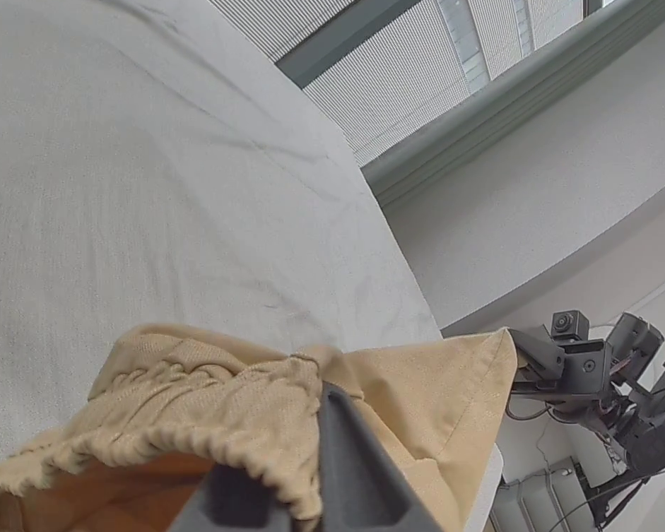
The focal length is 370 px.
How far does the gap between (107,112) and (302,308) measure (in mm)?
323

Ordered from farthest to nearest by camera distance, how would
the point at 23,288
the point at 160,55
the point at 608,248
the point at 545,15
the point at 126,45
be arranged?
1. the point at 608,248
2. the point at 545,15
3. the point at 160,55
4. the point at 126,45
5. the point at 23,288

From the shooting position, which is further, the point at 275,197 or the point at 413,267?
the point at 413,267

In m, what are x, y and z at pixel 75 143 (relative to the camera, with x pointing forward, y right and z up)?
(0.258, -0.223, 0.099)

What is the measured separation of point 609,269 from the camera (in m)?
2.161

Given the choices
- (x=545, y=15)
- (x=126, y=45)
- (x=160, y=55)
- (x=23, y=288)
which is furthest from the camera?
(x=545, y=15)

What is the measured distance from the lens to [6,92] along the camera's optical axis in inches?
8.02

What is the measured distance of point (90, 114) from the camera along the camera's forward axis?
28.4cm

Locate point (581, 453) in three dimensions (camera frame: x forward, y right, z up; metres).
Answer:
(1.983, 1.546, -1.218)

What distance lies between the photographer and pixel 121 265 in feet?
0.854

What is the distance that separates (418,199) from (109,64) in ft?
6.489

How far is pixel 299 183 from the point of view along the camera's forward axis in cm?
71.1

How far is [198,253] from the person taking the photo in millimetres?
349

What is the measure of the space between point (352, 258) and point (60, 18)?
0.637 meters

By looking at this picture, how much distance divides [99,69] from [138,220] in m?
0.193

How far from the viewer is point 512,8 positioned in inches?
54.86

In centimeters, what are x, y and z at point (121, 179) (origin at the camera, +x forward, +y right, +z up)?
(29.5, -19.2, 7.4)

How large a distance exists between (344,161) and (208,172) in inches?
34.64

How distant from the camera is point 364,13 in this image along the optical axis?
1.190 m

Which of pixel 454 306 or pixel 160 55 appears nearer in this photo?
pixel 160 55

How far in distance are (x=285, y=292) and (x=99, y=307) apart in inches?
9.90

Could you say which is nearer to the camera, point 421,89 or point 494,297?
point 421,89

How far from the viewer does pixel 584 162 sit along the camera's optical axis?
1.750 meters
